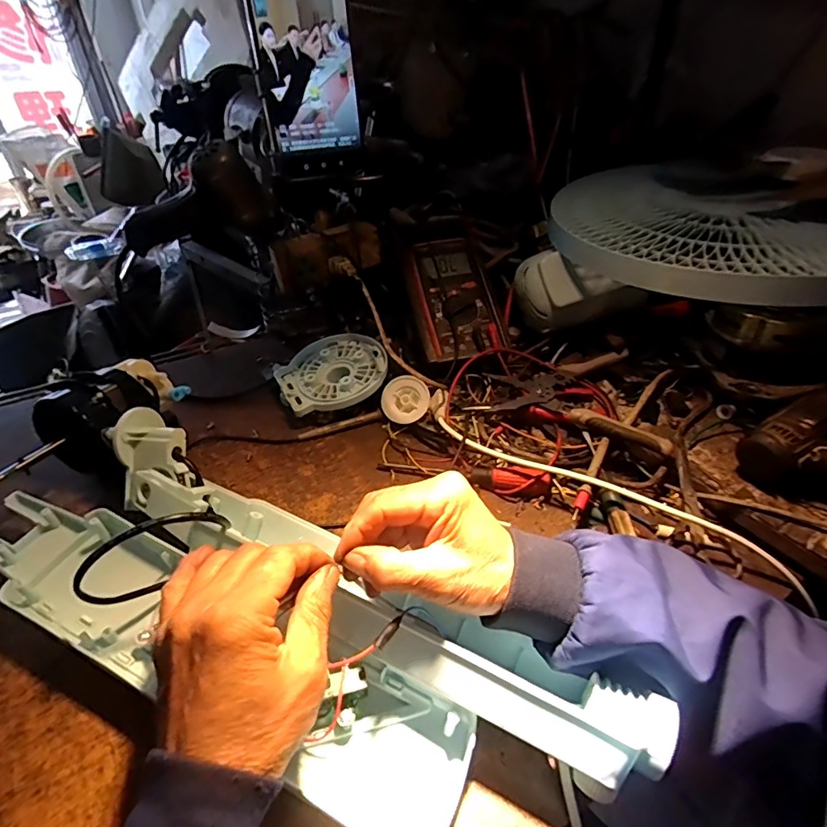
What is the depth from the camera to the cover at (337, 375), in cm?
56.9
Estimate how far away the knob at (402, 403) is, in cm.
54.7
